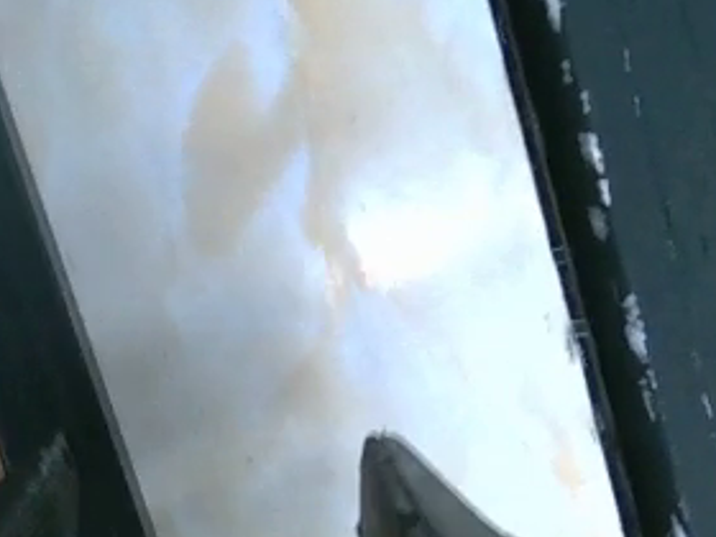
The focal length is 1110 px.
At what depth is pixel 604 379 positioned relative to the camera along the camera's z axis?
0.587 feet

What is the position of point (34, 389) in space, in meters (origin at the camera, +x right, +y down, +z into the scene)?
(-0.048, 0.018, 0.159)

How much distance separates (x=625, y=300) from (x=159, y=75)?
79 mm

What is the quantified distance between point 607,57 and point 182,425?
0.084m

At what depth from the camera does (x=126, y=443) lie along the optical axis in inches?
6.54

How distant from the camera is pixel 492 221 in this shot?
17.3 centimetres

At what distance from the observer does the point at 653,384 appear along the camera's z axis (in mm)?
179

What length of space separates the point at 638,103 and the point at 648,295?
2.9 cm

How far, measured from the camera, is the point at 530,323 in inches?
6.92

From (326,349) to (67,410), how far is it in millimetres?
40

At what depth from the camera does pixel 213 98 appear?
0.163 m

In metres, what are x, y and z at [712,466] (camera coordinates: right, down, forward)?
(0.056, 0.032, 0.182)

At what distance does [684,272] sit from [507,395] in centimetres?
3.3

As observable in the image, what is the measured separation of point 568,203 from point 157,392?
2.72 inches

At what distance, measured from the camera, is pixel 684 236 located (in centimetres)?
17.6

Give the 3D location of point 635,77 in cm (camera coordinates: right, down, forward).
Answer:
(4.1, -2.8, 17.2)

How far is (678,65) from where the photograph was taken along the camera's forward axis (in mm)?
173

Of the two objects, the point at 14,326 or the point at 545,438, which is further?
the point at 545,438

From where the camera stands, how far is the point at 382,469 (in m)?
0.131
